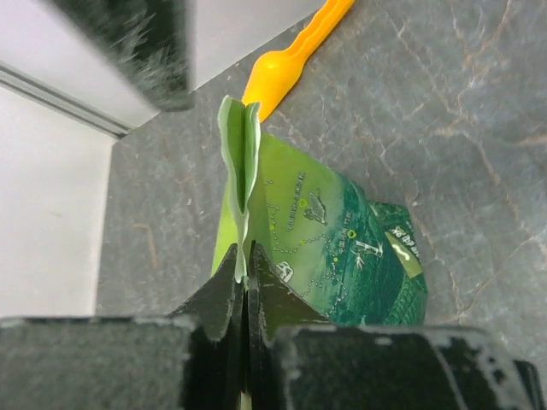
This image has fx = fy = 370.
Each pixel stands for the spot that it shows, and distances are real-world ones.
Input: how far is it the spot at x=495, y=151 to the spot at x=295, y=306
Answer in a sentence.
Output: From the spot at x=495, y=151 to the spot at x=295, y=306 it is 310mm.
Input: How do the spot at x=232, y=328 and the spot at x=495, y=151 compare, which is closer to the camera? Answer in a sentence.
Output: Depth-wise, of the spot at x=232, y=328 and the spot at x=495, y=151, the nearer is the spot at x=232, y=328.
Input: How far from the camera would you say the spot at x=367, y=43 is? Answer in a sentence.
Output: The estimated depth of the spot at x=367, y=43 from the camera is 437mm.
